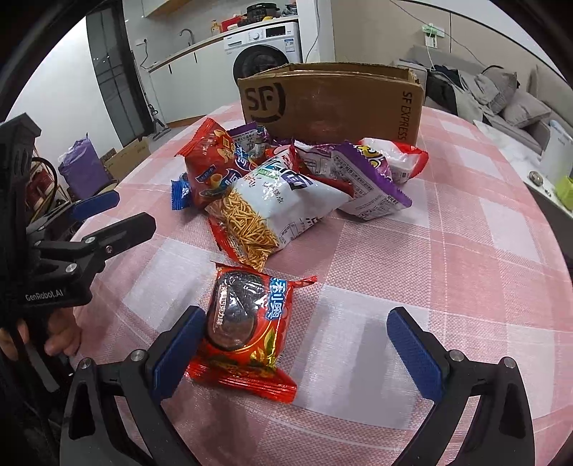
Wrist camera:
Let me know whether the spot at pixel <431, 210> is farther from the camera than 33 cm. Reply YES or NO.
NO
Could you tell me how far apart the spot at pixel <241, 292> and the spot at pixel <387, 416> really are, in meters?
0.102
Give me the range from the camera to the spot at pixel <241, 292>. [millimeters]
105
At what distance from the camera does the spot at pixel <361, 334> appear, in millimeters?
114
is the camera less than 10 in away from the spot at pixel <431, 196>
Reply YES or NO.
YES
